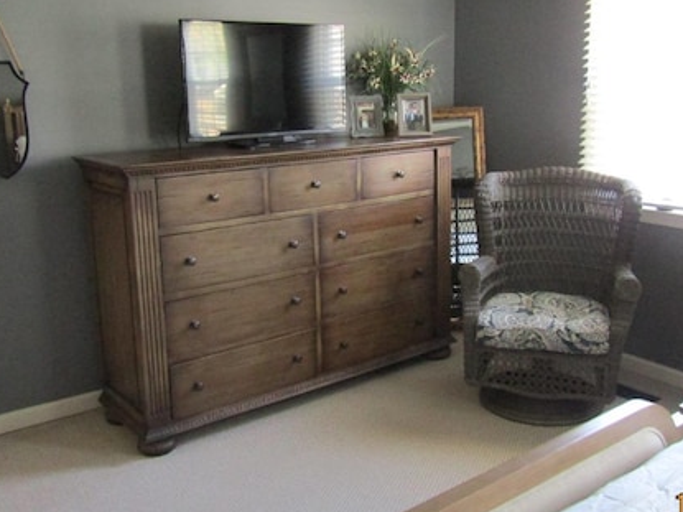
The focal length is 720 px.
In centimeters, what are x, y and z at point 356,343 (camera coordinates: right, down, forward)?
(8, 44, 366)

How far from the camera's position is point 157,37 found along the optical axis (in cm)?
342

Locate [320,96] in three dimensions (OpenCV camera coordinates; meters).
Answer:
(-0.11, -0.81, 3.66)

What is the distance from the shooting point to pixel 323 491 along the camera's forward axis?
2831 mm

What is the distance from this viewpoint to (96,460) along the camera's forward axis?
3126 mm

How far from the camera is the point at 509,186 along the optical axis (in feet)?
12.0

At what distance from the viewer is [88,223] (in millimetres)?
3370

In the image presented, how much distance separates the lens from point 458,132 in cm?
429

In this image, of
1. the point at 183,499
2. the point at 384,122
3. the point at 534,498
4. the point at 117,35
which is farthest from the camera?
the point at 384,122

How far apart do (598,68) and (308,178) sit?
66.8 inches

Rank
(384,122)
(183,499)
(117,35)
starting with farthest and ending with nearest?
1. (384,122)
2. (117,35)
3. (183,499)

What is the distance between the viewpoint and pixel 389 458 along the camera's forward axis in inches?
120

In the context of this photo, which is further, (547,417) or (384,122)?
(384,122)

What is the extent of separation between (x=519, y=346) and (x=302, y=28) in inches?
72.6

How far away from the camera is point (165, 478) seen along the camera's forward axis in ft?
9.74

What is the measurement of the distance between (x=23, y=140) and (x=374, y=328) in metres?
1.85

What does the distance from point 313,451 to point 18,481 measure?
1.17 meters

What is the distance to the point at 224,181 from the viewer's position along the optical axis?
309 centimetres

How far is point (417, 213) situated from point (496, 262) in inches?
19.4

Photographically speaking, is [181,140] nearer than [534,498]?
No

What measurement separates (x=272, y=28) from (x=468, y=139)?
1.46 m

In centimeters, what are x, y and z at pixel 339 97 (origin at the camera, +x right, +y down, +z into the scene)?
(-1, -83, 375)

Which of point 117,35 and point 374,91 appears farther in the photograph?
point 374,91
